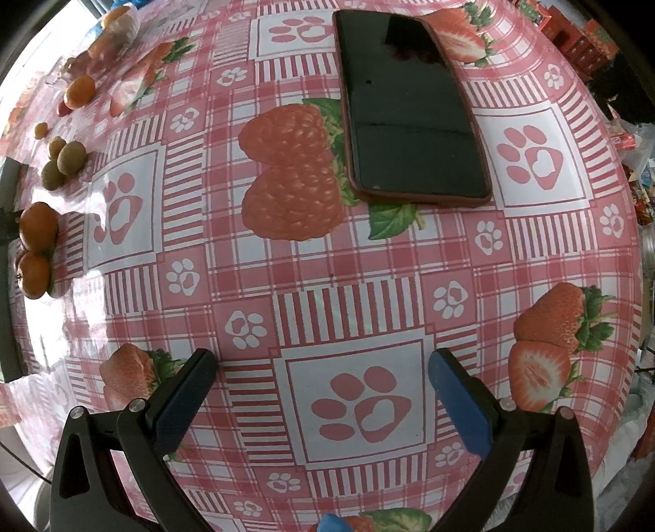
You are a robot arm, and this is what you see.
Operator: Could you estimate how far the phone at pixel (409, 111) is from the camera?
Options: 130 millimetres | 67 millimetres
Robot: 130 millimetres
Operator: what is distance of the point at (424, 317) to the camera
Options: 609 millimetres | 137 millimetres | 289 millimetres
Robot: 137 millimetres
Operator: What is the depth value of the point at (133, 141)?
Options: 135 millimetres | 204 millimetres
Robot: 135 millimetres
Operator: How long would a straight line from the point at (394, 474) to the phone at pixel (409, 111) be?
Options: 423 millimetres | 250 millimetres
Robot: 250 millimetres
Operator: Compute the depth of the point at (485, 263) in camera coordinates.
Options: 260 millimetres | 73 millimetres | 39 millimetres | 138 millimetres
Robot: 138 millimetres
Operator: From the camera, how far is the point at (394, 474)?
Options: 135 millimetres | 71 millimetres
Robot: 135 millimetres
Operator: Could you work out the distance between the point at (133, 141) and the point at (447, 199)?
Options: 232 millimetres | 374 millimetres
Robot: 232 millimetres
